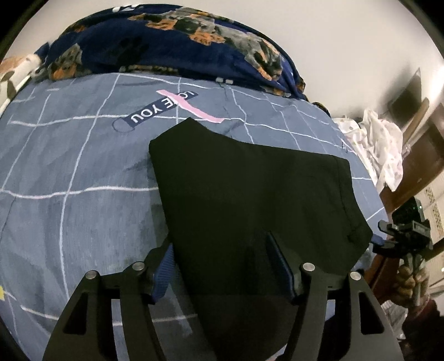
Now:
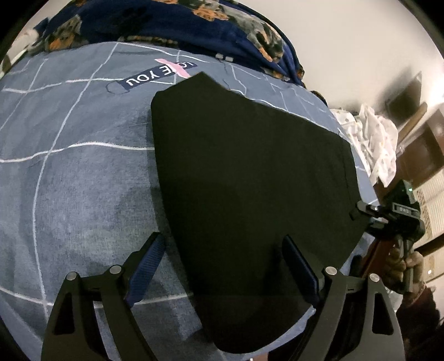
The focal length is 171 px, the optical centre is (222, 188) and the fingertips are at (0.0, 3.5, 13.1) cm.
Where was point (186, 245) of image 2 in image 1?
[193, 275]
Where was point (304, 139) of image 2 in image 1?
[298, 167]
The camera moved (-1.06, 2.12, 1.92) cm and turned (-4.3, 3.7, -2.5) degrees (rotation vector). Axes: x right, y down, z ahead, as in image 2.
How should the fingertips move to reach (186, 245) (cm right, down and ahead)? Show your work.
Same point in image 1: (193, 275)
Lens distortion: too large to triangulate
Estimated depth ≈ 11.2 cm
Right of the camera ≈ -2.5 cm
Down from the camera ≈ 4.0 cm
From the fingertips = (right, down, depth) - fingertips = (-2.5, 4.0, 11.2) - (0.0, 3.5, 13.1) = (-2.5, 0.5, -1.9) cm
Between the fingers? maybe
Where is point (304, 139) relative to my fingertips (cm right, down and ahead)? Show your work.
Same point in image 1: (298, 167)
Lens distortion: too large to triangulate
Estimated depth ≈ 21.2 cm
Right of the camera ≈ 11.5 cm
Down from the camera ≈ -6.8 cm
From the fingertips = (right, down, depth) - fingertips = (11.5, -6.8, 21.2) - (0.0, 3.5, 13.1) = (11.5, -10.3, 8.1) cm
Between the fingers? no
